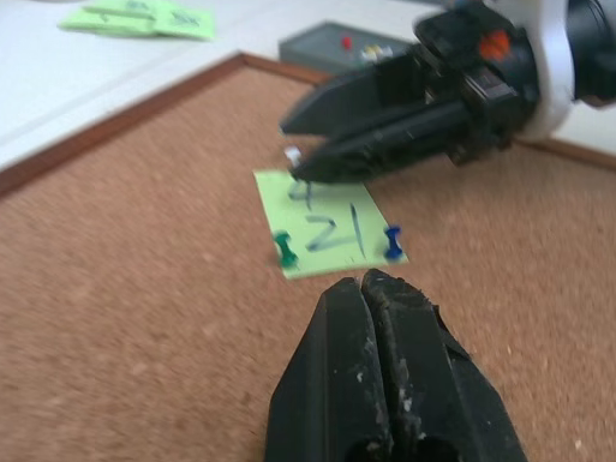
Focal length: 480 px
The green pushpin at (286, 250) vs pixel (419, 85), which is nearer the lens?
The green pushpin at (286, 250) is in front.
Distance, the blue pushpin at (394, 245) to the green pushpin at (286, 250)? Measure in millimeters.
Somewhere around 43 mm.
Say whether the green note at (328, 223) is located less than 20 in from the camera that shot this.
yes
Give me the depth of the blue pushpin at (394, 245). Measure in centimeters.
18.7 cm.
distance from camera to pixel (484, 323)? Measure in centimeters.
It's roughly 16.8 cm from the lens.
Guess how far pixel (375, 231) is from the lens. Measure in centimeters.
The camera is 20.5 cm from pixel (375, 231).
